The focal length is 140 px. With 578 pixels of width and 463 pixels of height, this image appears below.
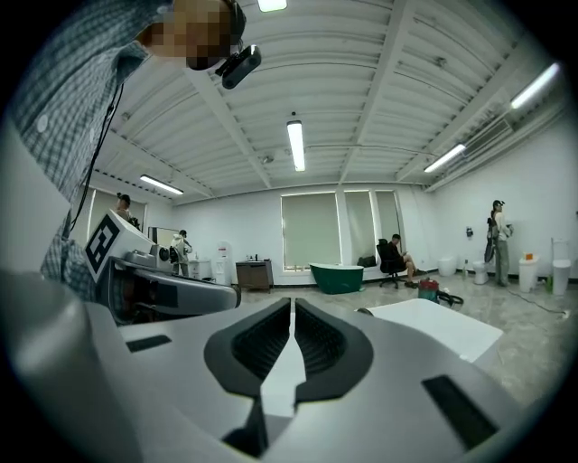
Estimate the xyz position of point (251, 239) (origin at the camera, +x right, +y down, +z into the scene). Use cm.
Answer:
(-111.0, 24.4, 378.6)

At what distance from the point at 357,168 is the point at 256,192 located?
290.9 centimetres

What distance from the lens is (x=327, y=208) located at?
373.8cm

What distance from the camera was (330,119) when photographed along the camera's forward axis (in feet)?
5.713

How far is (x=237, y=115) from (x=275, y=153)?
1016 mm

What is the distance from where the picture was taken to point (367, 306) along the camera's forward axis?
2076 millimetres

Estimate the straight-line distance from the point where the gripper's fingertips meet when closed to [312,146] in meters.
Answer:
2.749

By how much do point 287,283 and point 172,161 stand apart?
4.055 metres

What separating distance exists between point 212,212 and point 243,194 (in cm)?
117.5

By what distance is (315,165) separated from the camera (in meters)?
3.048

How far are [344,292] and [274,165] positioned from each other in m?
3.360

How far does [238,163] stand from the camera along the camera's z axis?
108.61 inches

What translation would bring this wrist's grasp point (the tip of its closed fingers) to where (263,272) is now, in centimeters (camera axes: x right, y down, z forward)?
(-67.0, 99.5, 316.2)

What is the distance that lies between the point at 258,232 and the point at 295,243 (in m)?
1.090

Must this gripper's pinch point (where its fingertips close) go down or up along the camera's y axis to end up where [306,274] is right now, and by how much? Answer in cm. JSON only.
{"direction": "down", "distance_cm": 112.2}

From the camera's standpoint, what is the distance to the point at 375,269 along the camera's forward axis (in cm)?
332.6

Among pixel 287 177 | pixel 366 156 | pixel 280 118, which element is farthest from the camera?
pixel 287 177

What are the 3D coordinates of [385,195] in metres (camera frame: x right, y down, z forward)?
(2.882, -1.060, 3.580)

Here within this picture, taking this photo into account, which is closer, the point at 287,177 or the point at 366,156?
the point at 366,156

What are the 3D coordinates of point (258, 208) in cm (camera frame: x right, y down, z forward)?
(-92.1, -64.6, 386.3)

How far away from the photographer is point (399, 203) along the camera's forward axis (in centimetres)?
338.0

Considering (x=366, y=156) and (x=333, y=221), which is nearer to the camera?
(x=366, y=156)

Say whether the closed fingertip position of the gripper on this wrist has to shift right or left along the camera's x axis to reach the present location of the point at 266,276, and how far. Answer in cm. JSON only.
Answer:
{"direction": "left", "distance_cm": 57.9}

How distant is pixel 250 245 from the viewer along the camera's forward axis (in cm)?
377.0

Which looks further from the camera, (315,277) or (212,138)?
(315,277)

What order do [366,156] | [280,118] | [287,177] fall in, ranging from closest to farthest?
[280,118] → [366,156] → [287,177]

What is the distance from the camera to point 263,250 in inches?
146.62
